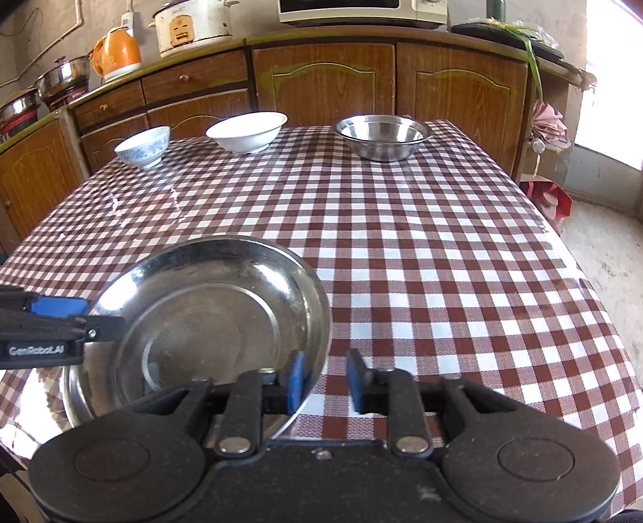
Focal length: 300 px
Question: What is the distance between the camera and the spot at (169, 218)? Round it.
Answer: Its depth is about 0.38 m.

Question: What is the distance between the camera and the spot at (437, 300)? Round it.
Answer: Its depth is about 0.24 m.

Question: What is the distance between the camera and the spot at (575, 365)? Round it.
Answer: Its depth is about 0.17 m.

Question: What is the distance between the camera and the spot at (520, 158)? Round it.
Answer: Its depth is about 0.74 m.

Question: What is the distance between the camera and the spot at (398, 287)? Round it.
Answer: Its depth is about 0.25 m.

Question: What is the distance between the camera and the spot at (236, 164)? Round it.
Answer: Its depth is about 0.50 m.

